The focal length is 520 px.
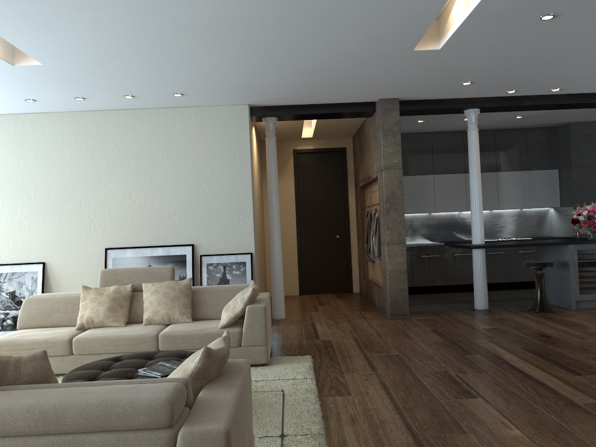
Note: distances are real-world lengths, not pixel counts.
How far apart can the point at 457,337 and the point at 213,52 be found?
155 inches

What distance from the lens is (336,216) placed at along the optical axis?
1001cm

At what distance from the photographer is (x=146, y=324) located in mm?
5090

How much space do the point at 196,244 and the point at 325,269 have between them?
363 cm

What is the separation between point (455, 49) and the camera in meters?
5.16

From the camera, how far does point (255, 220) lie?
7299 mm

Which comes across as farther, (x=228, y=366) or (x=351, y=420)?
(x=351, y=420)

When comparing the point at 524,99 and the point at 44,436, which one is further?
the point at 524,99

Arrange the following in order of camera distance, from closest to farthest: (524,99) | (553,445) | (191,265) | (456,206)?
(553,445), (191,265), (524,99), (456,206)

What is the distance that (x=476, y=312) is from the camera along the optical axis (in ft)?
23.7

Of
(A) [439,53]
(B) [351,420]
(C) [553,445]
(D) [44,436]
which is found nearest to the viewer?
(D) [44,436]

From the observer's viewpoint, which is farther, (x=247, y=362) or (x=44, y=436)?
(x=247, y=362)

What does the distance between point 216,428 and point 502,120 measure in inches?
332

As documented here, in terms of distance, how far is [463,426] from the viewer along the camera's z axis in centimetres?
322

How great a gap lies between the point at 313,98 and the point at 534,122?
4.71 meters

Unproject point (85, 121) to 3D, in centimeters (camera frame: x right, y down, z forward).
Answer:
(-286, -137, 695)

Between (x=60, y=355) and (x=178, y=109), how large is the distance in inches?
142

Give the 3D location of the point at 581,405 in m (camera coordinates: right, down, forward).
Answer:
(1.91, 1.23, 3.48)

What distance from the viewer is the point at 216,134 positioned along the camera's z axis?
6.98m

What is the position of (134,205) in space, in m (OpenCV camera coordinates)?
(-2.21, -0.25, 6.95)

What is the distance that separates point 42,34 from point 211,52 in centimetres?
145

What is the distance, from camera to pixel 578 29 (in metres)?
4.75

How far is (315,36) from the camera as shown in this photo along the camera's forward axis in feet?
15.3
